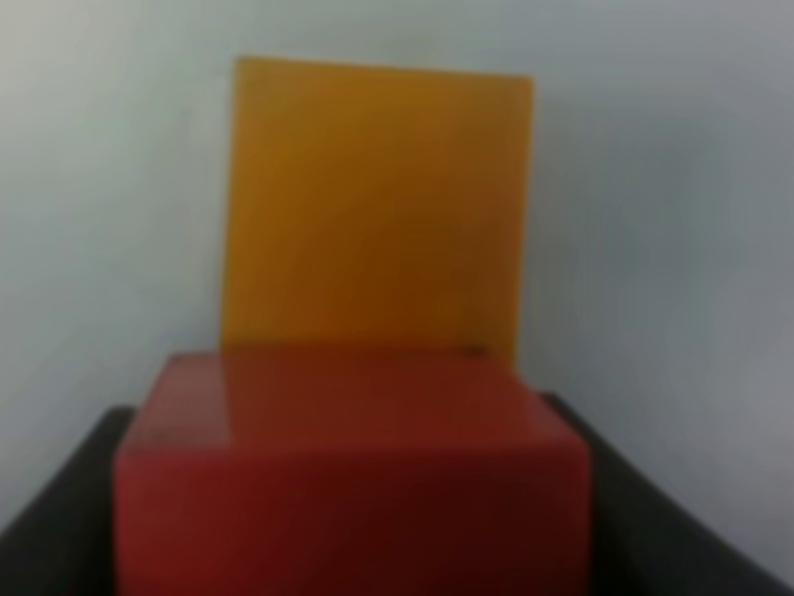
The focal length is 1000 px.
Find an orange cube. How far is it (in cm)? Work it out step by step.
Position in the image: (379, 206)
Endpoints: (228, 200), (525, 219)
Apparent size = √((525 - 228)² + (219 - 200)²) = 298 px
Physical size ≈ 4.1 cm
Depth = focal length × physical size / apparent size = 1000 × 4.1 / 298 = 13.8 cm
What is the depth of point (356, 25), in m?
0.166
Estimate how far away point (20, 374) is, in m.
0.162
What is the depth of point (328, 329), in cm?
13.6
